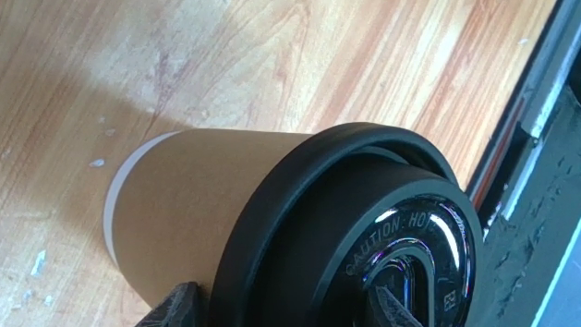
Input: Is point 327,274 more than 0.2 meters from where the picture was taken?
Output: no
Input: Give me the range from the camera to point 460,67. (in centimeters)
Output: Somewhere near 32.9 centimeters.
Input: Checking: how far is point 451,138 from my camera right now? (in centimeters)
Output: It's 33.5 centimeters away.
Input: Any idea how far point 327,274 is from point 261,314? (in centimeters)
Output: Approximately 1.7 centimeters.
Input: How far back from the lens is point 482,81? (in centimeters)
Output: Estimated at 34.5 centimeters.
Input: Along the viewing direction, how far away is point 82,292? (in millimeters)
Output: Around 204 millimeters.
